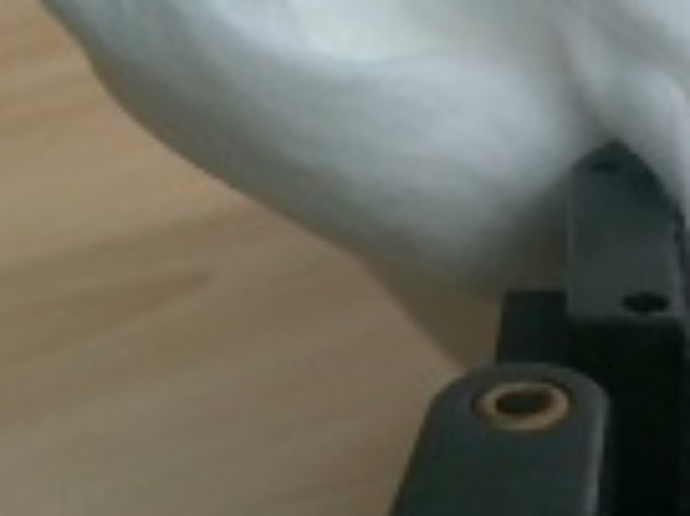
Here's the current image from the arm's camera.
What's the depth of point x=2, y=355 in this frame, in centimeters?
Roughly 27.5 centimeters.

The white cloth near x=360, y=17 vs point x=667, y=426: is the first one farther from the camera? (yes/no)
Yes.

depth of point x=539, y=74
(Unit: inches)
The depth is 3.9 inches.

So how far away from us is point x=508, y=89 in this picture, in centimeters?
About 9.9 centimeters.

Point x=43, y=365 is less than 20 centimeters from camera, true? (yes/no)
No.

